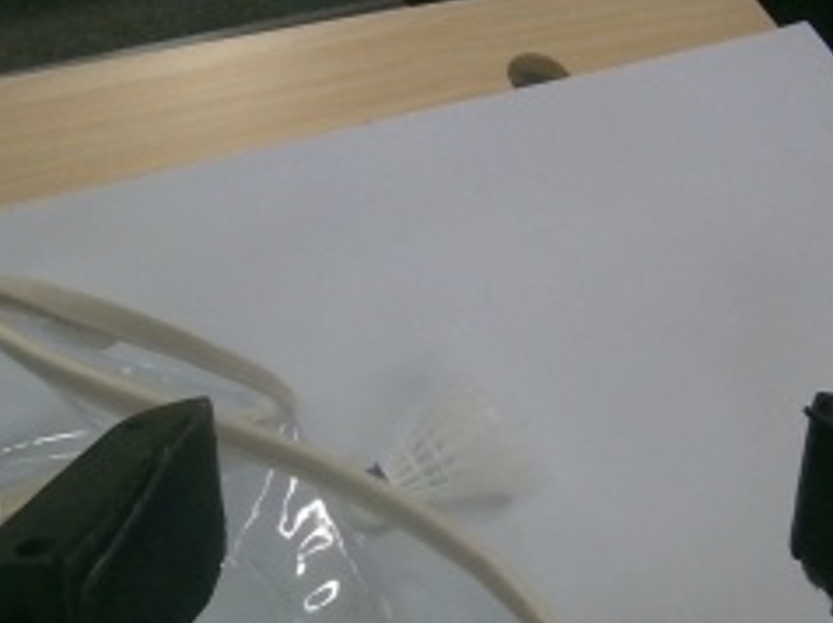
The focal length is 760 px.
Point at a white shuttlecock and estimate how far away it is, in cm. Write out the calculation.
Position in the image: (456, 463)
Edge pixels: (416, 423), (499, 498)
Apparent size = √((499 − 416)² + (498 − 423)²) = 112 px
True size ≈ 5.6 cm
Depth = focal length × true size ÷ apparent size = 760 × 5.6 ÷ 112 = 38.0 cm
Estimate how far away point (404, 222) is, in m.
0.432
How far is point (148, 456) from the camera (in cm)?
8.0
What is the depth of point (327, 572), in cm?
34.5
